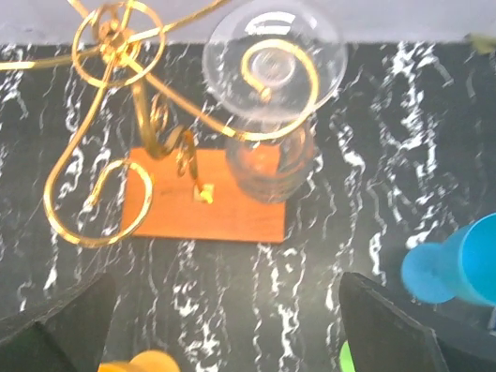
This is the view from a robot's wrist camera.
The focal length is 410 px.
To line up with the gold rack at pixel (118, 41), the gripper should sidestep left.
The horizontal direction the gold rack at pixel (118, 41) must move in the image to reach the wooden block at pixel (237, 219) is right.
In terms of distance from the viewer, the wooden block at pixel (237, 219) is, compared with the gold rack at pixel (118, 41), farther.
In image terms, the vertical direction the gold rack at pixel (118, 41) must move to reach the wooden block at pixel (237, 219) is down.
